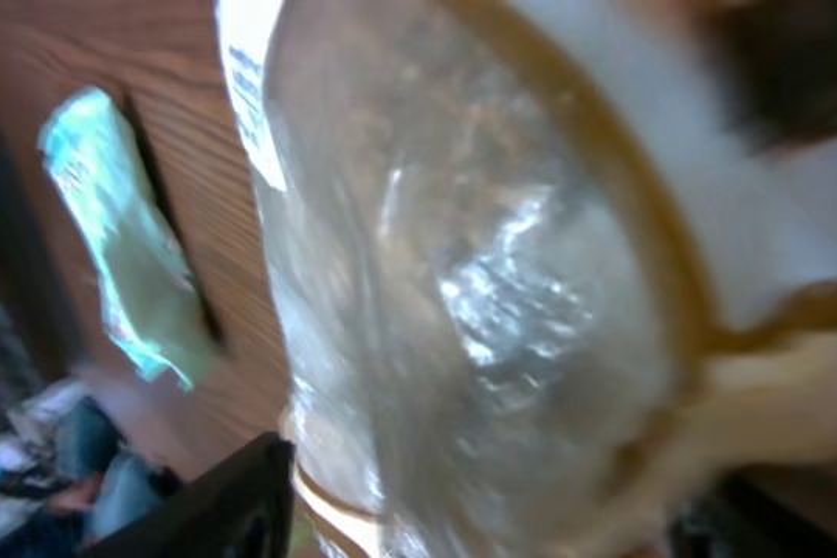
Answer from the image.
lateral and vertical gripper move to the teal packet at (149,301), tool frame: Left by 14.4 cm and down by 2.6 cm.
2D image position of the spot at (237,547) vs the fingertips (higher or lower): Lower.
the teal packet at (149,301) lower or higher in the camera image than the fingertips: Higher.
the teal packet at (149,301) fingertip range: 18.5 cm.
